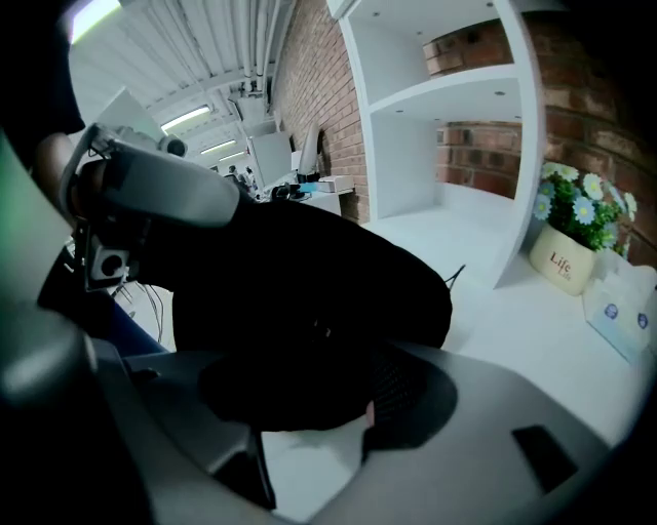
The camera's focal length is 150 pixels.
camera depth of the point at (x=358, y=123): 26 inches
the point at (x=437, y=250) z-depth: 9 inches
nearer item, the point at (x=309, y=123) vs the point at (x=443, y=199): the point at (x=443, y=199)
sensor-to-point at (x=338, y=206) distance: 38 inches
